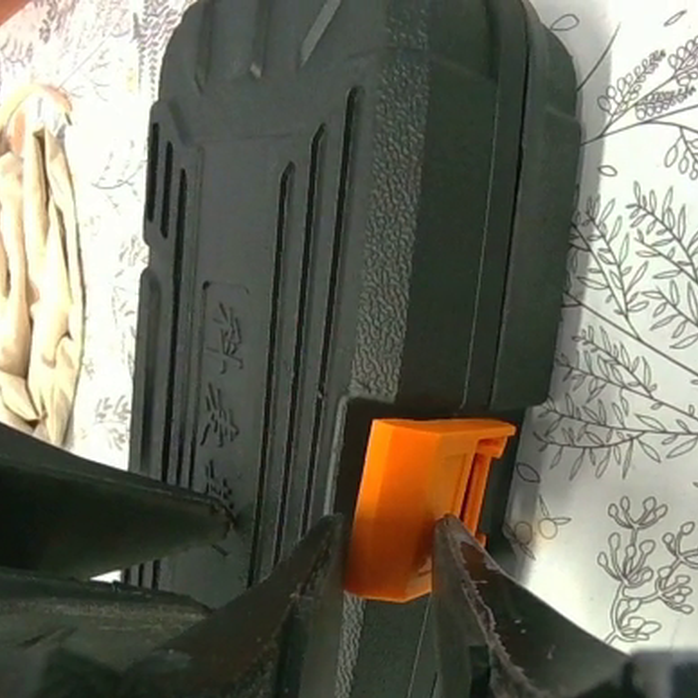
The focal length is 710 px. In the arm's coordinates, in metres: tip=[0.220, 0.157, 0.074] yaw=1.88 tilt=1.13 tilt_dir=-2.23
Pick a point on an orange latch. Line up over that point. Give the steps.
Orange latch: at (427, 466)
Spot straight below the gripper: (575, 503)
Offset right in the picture ~ 0.011 m, ignoring height (the point only appears left of the landing spot because of the viewpoint)
Offset up in the picture ~ 0.013 m
Picture right, in the arm's axes = (cos(yaw), sin(yaw)) = (cos(1.88), sin(1.88)) = (-0.304, 0.953)
Picture up, in the arm's axes = (-sin(yaw), cos(yaw)) = (-0.953, -0.304)
Move = offset right * picture right + offset up * picture up = 0.011 * (-0.304, 0.953) + 0.013 * (-0.953, -0.304) = (-0.016, 0.007) m
Target = tip + move = (0.220, 0.157) + (-0.016, 0.007) = (0.204, 0.164) m
Length of the move = sqrt((-0.016)**2 + 0.007**2) = 0.017 m
Already lined up (within 0.02 m)? 0.017 < 0.02, so yes
